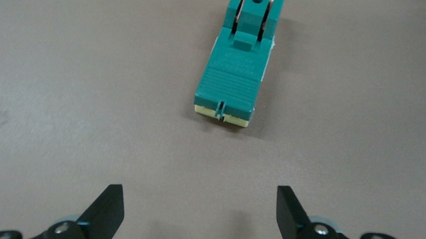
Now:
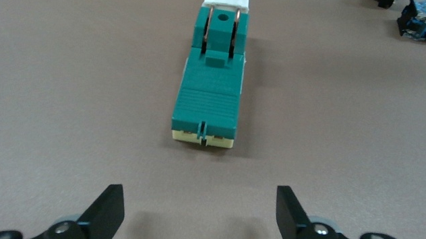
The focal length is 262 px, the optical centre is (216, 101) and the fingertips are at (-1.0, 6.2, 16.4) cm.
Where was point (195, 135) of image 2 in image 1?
[214, 112]
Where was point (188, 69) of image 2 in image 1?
[216, 48]
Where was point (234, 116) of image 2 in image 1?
[252, 101]
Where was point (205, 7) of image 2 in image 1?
out of view
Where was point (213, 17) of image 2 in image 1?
out of view
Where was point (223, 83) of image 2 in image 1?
[247, 67]
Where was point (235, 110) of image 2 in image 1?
[254, 95]
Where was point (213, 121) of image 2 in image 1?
[231, 102]
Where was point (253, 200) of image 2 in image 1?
[258, 177]
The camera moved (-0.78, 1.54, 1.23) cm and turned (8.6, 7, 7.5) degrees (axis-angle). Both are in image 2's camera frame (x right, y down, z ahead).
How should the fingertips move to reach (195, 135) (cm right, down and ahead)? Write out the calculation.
Match in image 1: (214, 112)
Lens distortion: small
Corrected for the turn = (214, 112) rotated by (-8.6, -7, -7.5) degrees = (186, 154)
Parallax in y = 154 − 135 = 19 px
Pixels from centre = 154 − 101 = 53 px
Depth = (focal length × move down − pixels from centre × move ahead) / parallax = (262 × 1.54 − 53 × 1.23) / 19 = (403.48 − 65.19) / 19 = 338.29 / 19 = 17.8 cm
Right of the camera = (x − centre x) × depth / focal length = (195 − 216) × 17.8 / 262 = -1.4 cm
Down from the camera = (y − centre y) × depth / focal length = (135 − 101) × 17.8 / 262 = 2.3 cm
Offset = (right, down, depth) − fingertips = (-1.4, 2.3, 17.8) − (-1.0, 6.2, 16.4) = (-0.4, -3.9, 1.4) cm
Between the fingers? no
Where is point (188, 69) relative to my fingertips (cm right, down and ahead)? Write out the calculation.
Match in image 1: (216, 48)
Lens distortion: small
Corrected for the turn = (216, 48) rotated by (-8.6, -7, -7.5) degrees = (180, 90)
Parallax in y = 90 − 69 = 21 px
Pixels from centre = 90 − 101 = -11 px
Depth = (focal length × move down − pixels from centre × move ahead) / parallax = (262 × 1.54 − (-11) × 1.23) / 21 = (403.48 − (-13.53)) / 21 = 417.01 / 21 = 19.9 cm
Right of the camera = (x − centre x) × depth / focal length = (188 − 216) × 19.9 / 262 = -2.1 cm
Down from the camera = (y − centre y) × depth / focal length = (69 − 101) × 19.9 / 262 = -2.4 cm
Offset = (right, down, depth) − fingertips = (-2.1, -2.4, 19.9) − (-1.0, 6.2, 16.4) = (-1.1, -8.6, 3.5) cm
Between the fingers? no
